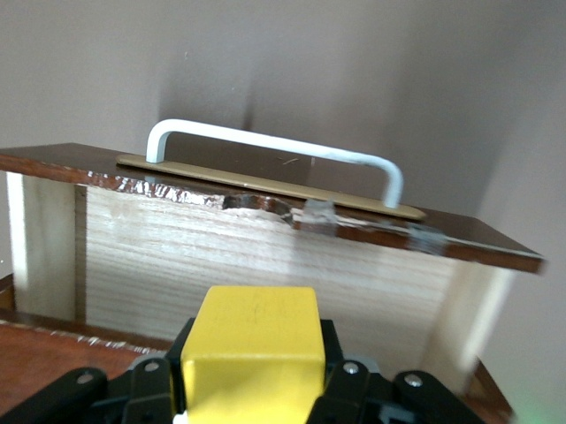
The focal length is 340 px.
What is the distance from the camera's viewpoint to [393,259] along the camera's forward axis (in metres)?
0.27

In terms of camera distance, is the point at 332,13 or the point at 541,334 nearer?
the point at 332,13

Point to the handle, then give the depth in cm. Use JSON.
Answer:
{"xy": [274, 146], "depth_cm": 22.1}

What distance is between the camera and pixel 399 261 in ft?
0.89

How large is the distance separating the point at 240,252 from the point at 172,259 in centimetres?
5.9

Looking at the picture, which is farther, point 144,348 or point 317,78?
point 317,78

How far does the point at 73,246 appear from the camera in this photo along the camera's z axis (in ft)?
0.93

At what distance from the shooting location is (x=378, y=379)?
113mm

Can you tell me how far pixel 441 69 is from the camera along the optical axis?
0.34m

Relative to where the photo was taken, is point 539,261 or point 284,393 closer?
point 284,393

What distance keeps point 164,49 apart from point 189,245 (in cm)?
21.4

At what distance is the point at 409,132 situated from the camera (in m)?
0.36

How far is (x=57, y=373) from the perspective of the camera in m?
0.22

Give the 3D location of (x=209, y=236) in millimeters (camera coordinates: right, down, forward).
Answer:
(-61, 18, 275)

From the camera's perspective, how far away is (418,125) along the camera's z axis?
1.175 feet

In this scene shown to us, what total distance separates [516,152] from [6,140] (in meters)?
0.57

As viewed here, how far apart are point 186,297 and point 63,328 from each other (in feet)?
0.32

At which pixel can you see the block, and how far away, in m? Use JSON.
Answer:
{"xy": [255, 349], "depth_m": 0.121}

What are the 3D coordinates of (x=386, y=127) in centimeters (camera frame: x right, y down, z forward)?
(10.7, -9.1, 36.1)
